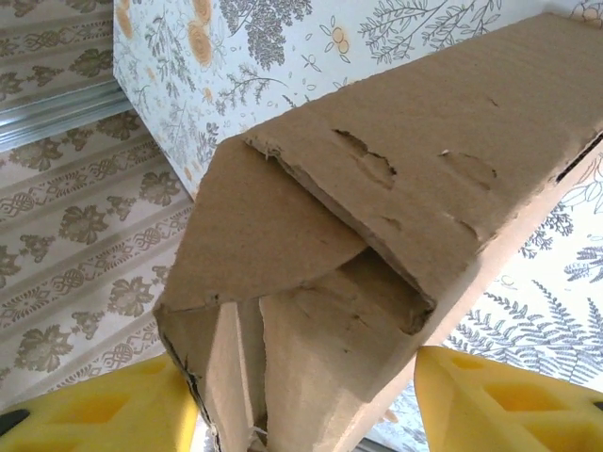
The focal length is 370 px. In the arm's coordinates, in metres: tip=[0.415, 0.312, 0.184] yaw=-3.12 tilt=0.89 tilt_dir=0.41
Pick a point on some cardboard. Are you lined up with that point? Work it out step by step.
Cardboard: pixel (332, 264)
Going straight down, the gripper lands at: (308, 365)
Error right in the image ~ 0.003 m
Error up in the image ~ 0.038 m
Image right, in the arm's axes = (cos(yaw), sin(yaw)) = (cos(-3.12), sin(-3.12)) = (-1.000, -0.022)
Image up, in the arm's axes = (-sin(yaw), cos(yaw)) = (0.022, -1.000)
Move = error right * image right + error up * image up = 0.003 * (-1.000, -0.022) + 0.038 * (0.022, -1.000) = (-0.002, -0.038) m
New position = tip + move = (0.415, 0.312) + (-0.002, -0.038) = (0.413, 0.274) m
Distance to move = sqrt((-0.002)**2 + (-0.038)**2) = 0.038 m
Lined up (within 0.02 m)? 0.038 >= 0.02, so no
